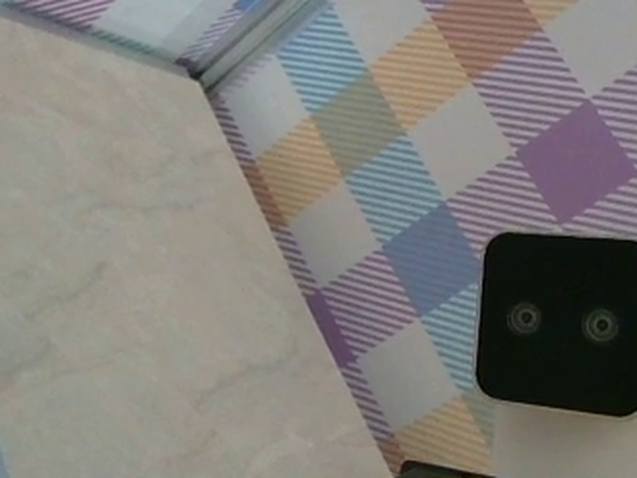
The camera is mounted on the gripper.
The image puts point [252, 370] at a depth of twenty-six inches.
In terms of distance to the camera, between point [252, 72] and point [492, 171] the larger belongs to point [252, 72].
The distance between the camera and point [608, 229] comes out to twenty-seven inches.
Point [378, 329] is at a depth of thirty-two inches.
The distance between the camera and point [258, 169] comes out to thirty-six inches.
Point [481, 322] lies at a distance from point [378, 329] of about twenty-five inches.
